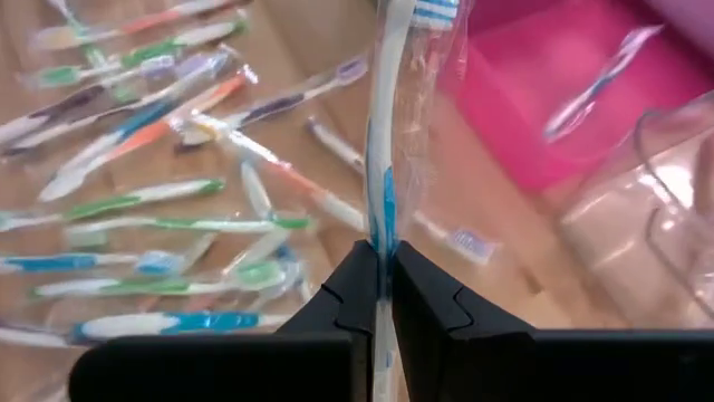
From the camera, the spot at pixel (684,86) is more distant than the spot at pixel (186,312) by 101 mm.
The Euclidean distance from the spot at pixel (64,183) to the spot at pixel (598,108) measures 457 mm.
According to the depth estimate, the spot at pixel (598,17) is 377 mm from the camera.
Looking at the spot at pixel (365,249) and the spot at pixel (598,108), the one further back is the spot at pixel (598,108).
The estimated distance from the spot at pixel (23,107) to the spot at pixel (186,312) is 254 mm.
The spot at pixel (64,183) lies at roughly 284 mm from the camera.
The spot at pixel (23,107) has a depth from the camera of 321 mm.
